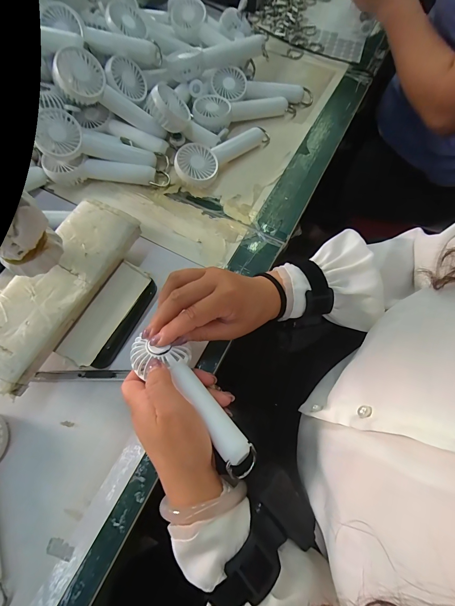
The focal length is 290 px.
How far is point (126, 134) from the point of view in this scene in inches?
16.64

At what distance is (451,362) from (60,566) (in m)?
0.353

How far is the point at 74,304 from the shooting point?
29.6 centimetres

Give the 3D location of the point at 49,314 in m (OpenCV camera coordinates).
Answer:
(-0.174, 0.012, 0.286)

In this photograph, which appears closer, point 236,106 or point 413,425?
point 413,425

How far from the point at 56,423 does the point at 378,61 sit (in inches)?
30.25

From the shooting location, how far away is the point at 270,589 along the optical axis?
0.211 metres

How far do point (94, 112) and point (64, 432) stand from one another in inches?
16.72

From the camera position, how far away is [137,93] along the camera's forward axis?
16.61 inches

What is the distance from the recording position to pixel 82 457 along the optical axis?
11.40 inches

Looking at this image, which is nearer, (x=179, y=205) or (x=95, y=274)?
(x=95, y=274)

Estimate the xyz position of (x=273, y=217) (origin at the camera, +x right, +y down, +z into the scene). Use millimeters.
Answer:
(63, -116, 398)

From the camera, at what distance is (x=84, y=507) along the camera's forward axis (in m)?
0.272

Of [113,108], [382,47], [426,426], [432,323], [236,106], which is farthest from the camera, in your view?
[382,47]

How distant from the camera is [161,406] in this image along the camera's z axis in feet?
0.758

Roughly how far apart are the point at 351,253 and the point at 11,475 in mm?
412

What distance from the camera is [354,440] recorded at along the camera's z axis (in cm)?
21.3

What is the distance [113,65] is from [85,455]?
19.10 inches

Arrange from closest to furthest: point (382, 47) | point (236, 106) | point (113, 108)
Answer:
point (113, 108) → point (236, 106) → point (382, 47)

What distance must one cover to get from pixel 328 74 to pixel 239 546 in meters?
0.673

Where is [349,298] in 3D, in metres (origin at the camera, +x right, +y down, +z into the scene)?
(0.137, -0.005, 0.330)

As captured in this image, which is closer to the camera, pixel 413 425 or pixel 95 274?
pixel 413 425

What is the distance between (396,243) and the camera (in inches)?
13.60
